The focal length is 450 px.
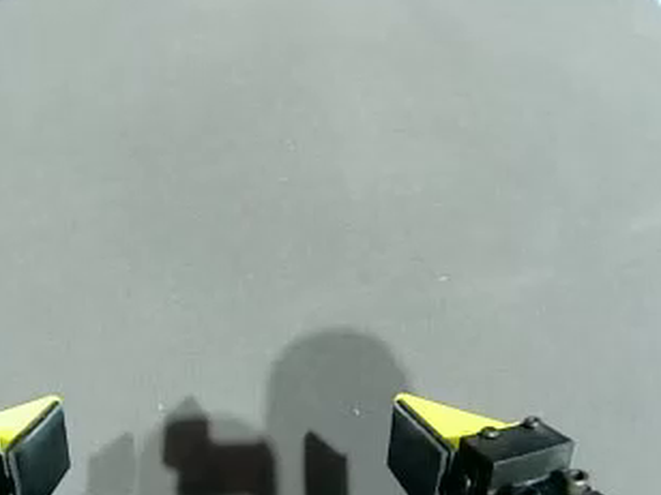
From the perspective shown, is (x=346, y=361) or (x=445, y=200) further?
(x=445, y=200)

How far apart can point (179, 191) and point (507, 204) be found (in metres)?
0.206

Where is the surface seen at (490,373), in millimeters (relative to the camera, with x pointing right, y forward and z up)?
(92, 237, -69)

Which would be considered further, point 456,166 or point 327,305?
point 456,166

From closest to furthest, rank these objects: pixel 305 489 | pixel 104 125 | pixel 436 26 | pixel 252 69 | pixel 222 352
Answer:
pixel 305 489 → pixel 222 352 → pixel 104 125 → pixel 252 69 → pixel 436 26

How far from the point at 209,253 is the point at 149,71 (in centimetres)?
15.0

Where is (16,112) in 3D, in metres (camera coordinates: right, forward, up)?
(-0.222, 0.261, 0.101)

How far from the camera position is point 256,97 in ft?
0.944

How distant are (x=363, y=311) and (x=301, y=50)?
0.194m

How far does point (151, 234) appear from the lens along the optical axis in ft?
0.790

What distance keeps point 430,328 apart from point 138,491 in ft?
0.569

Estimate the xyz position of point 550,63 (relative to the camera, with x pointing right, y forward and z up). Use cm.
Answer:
(20.5, 35.0, 15.9)

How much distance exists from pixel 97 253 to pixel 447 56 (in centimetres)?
29.0

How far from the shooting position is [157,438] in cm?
19.9

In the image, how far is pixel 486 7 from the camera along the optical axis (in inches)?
14.51

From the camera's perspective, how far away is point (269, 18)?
323 mm

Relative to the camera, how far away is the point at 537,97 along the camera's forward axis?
32.8 centimetres

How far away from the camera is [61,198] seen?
24.1 cm

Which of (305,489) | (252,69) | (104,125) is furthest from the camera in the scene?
(252,69)

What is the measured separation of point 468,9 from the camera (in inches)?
14.26

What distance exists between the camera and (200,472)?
196 millimetres

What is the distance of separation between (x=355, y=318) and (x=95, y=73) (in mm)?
248

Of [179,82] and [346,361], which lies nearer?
[346,361]
